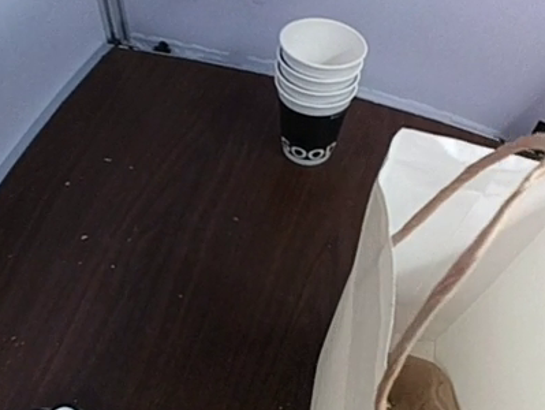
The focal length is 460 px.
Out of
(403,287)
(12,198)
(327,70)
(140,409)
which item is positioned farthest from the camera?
(12,198)

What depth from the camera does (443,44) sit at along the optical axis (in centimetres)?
59.0

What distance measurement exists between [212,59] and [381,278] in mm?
621

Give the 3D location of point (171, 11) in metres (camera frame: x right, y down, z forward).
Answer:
(-0.164, -0.311, 0.687)

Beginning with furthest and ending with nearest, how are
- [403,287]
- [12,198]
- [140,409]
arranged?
1. [12,198]
2. [140,409]
3. [403,287]

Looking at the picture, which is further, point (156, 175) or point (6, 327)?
point (156, 175)

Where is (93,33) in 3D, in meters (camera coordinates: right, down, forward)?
(-0.294, -0.283, 0.684)

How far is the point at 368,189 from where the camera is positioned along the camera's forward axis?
53.5 cm

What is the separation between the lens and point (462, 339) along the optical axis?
0.344 meters

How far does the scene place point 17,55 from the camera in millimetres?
539

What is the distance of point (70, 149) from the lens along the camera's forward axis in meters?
0.564

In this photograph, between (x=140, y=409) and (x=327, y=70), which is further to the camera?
(x=327, y=70)

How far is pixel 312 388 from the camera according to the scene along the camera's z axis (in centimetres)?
39.8

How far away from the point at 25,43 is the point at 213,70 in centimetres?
27.7

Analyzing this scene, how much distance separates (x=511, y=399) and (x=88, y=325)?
0.385 metres

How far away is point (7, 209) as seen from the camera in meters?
0.508

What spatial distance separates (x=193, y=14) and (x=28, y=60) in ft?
0.863

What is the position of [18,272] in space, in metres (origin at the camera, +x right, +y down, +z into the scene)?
(-0.286, 0.070, 0.460)

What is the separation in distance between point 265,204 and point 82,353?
255 millimetres

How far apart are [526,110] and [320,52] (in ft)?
1.209

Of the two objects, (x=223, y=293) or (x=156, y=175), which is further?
(x=156, y=175)

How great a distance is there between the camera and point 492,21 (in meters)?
0.534

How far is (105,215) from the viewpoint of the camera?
506mm
